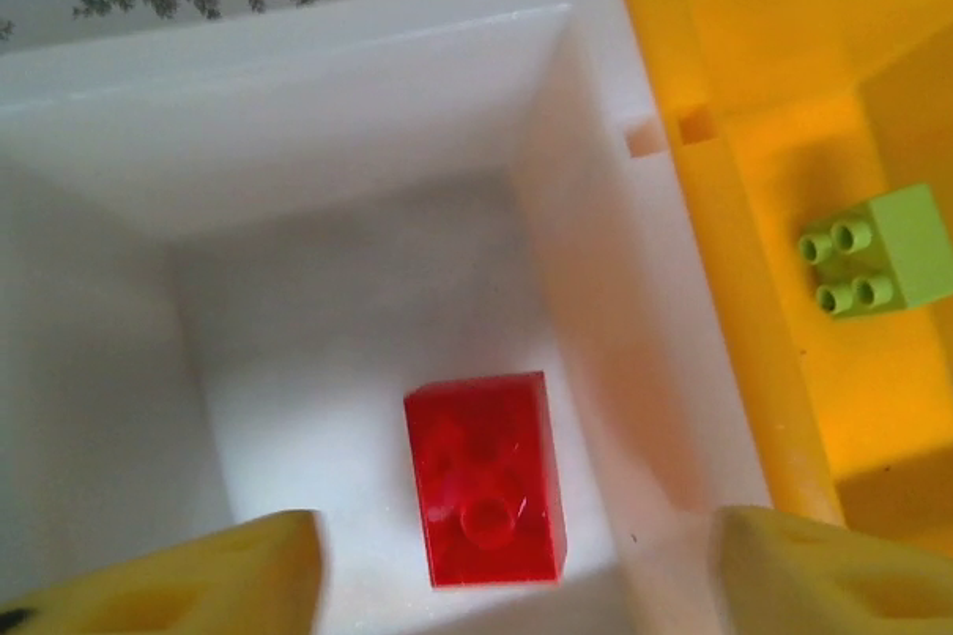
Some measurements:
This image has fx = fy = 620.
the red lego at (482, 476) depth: 12.4 centimeters
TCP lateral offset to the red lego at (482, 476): Left 0.7 centimeters
